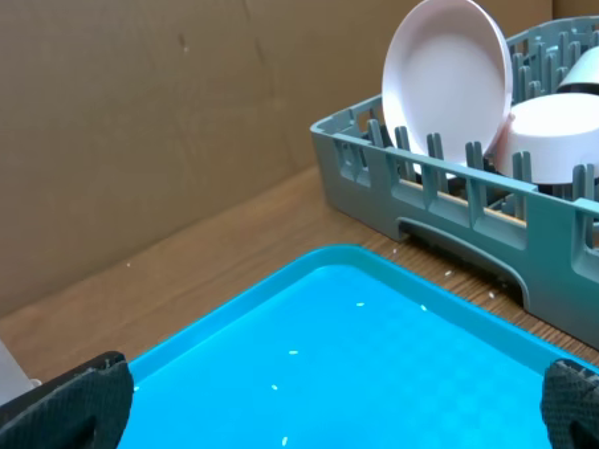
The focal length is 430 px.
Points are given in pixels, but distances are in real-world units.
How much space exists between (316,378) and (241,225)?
30.6 cm

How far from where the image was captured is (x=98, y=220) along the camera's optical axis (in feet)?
1.91

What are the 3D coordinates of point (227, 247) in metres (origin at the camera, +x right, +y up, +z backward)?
(-0.089, -0.028, -0.551)

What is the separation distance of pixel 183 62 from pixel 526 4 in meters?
0.69

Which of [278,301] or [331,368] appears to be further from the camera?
[278,301]

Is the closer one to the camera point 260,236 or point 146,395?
point 146,395

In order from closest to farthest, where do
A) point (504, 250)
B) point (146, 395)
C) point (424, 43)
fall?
point (504, 250), point (146, 395), point (424, 43)

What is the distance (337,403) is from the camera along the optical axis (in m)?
0.30

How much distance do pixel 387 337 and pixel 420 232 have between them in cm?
12.2

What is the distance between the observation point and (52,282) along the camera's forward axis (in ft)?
1.90

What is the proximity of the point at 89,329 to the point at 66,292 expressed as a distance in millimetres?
117

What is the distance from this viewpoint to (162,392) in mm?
355

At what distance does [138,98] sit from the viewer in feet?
1.82

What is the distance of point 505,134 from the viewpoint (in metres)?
0.38

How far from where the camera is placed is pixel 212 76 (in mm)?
588

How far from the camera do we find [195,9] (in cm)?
55.3

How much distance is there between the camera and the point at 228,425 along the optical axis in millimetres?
310

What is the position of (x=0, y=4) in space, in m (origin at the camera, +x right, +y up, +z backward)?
(-0.308, 0.228, -0.472)

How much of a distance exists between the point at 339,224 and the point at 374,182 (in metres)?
0.09

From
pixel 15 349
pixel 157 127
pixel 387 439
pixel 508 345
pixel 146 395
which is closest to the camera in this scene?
pixel 387 439

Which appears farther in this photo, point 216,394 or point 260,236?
point 260,236

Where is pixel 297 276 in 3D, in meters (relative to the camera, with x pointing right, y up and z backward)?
(-0.001, -0.052, -0.435)

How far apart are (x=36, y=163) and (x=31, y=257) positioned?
0.12 m
